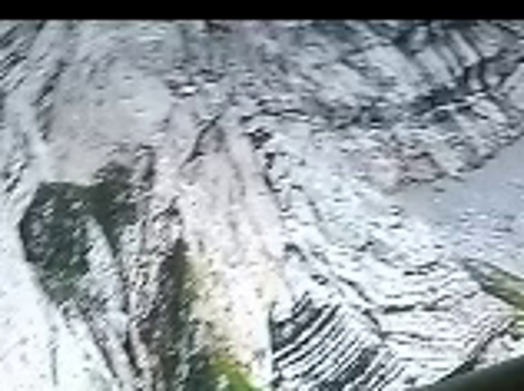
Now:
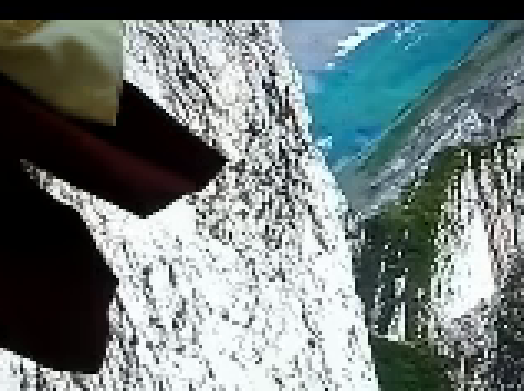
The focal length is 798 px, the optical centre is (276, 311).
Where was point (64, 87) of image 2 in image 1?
out of view
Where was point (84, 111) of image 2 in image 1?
out of view
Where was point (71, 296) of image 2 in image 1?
out of view
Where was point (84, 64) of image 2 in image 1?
out of view
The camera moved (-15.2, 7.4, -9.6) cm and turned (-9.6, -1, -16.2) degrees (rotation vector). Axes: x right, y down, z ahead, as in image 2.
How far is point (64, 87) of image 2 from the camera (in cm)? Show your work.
In image 1: out of view, so can't triangulate
Depth: about 41.6 cm
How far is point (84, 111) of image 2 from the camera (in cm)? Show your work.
In image 1: out of view, so can't triangulate
Depth: about 42.4 cm
